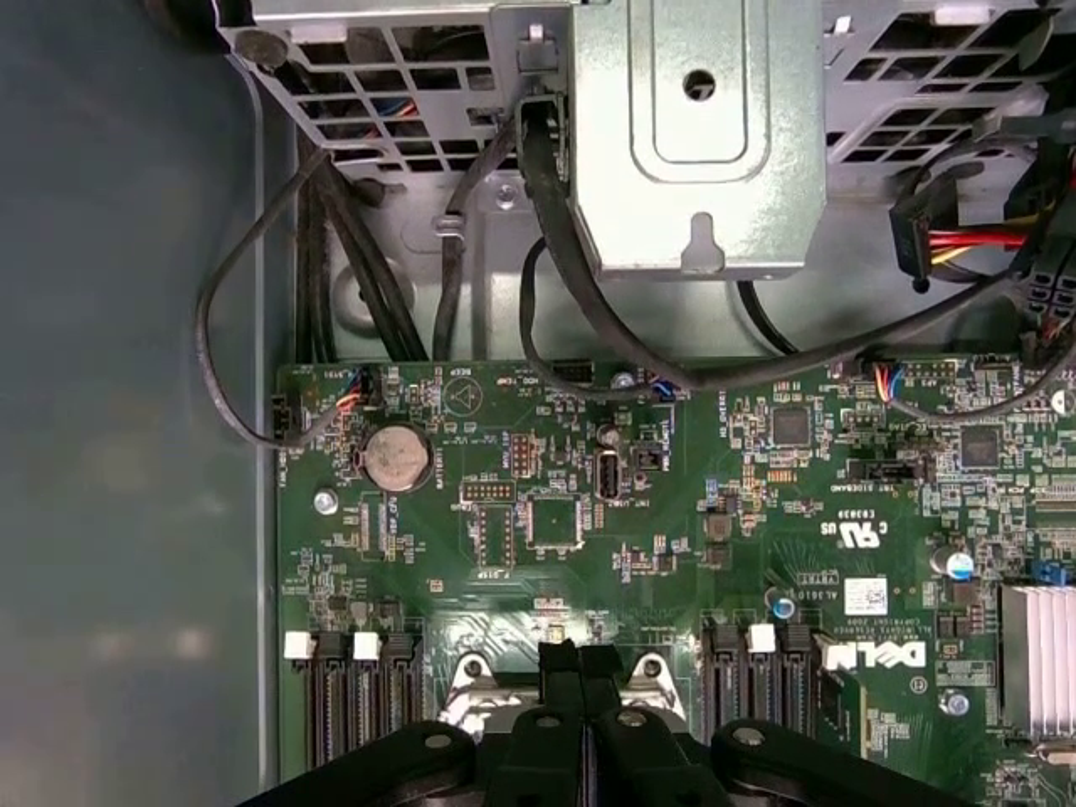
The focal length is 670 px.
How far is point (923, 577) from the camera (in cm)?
20.4
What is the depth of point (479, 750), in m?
0.106
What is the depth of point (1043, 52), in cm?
15.0
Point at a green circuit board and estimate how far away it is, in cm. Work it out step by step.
Pixel: (641, 525)
Edge pixels: (278, 576), (999, 587)
Span in the image = sqrt((999 - 278)^2 + (587 - 576)^2) = 721 px
Actual span ≈ 22.6 cm
Distance = focal length * actual span / span in the image = 670 * 22.6 / 721 = 21.0 cm
